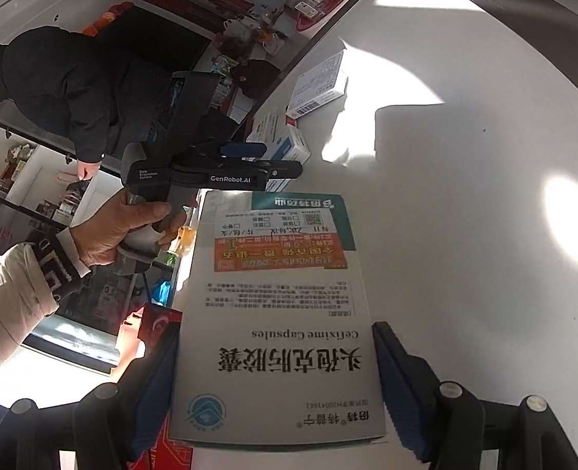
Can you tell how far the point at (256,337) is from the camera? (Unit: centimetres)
I'd estimate 10.5 centimetres.
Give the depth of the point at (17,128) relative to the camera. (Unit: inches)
52.4 inches, roughly.
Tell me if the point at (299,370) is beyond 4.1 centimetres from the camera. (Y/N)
Y
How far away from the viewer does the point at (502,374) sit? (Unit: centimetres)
Estimated at 10.4 centimetres.
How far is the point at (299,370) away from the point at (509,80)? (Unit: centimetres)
Around 20.1 centimetres.
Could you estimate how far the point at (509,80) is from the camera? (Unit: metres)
It's roughly 0.144 metres from the lens.
